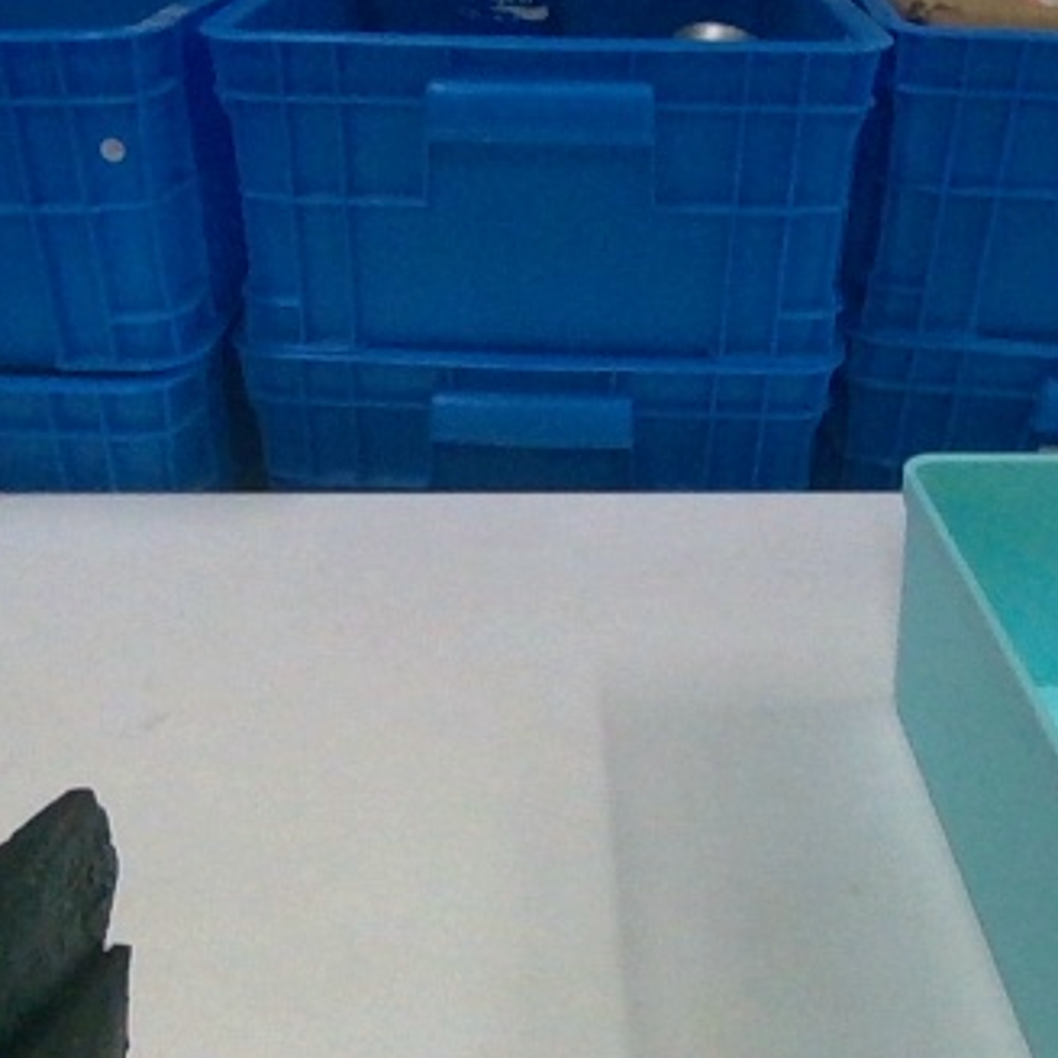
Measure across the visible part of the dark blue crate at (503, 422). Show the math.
Actual span ~ 29.3 cm
Endpoints: (258, 417), (819, 429)
Apparent span = sqrt((819 - 258)**2 + (429 - 417)**2) = 561 px
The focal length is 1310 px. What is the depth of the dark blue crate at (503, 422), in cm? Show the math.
Distance = focal length * actual span / apparent span = 1310 * 29.3 / 561 = 68.4 cm
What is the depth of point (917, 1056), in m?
0.364
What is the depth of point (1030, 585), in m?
0.482
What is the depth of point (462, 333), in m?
0.657
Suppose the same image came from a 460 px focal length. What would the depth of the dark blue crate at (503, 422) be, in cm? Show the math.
Distance = focal length * actual span / apparent span = 460 * 29.3 / 561 = 24.0 cm
